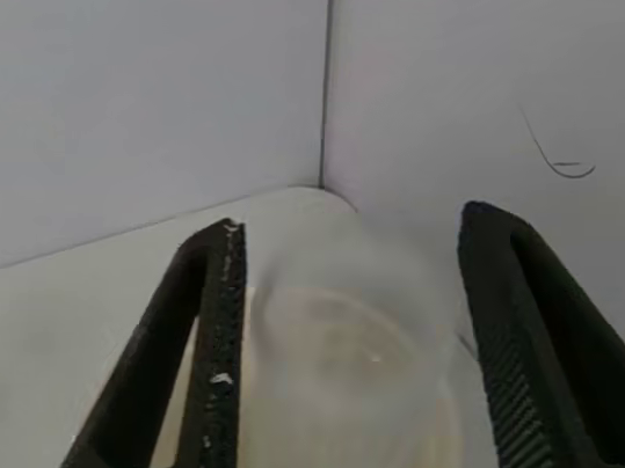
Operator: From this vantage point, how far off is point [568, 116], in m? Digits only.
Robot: 0.206
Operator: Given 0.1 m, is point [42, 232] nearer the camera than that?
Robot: nope
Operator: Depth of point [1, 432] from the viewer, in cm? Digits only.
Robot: 25.6
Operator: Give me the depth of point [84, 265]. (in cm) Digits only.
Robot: 31.7
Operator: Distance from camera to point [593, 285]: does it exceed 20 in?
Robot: nope
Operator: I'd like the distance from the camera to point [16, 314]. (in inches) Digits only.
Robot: 11.7
